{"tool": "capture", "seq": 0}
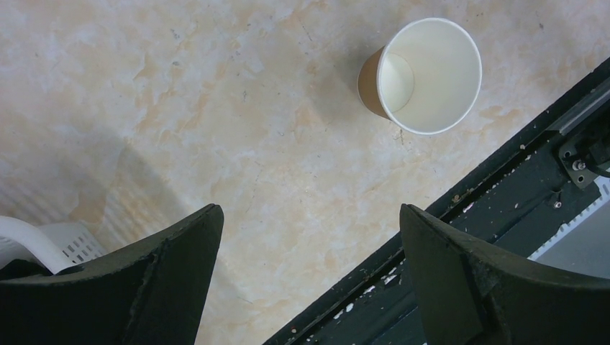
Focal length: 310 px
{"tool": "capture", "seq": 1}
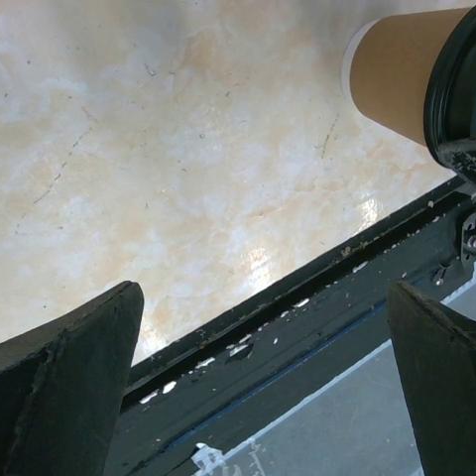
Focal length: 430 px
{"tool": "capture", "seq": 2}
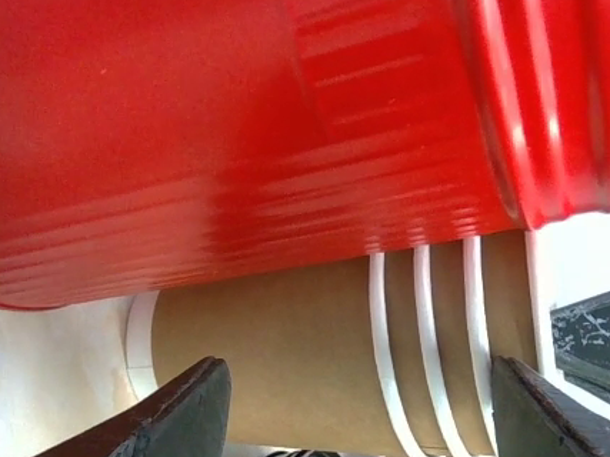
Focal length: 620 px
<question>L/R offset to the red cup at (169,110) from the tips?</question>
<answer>Left: 2.9cm.</answer>
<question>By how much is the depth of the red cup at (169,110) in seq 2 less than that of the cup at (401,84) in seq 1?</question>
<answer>13.9cm.</answer>
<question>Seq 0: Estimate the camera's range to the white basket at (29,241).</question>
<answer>Around 20.3cm.</answer>
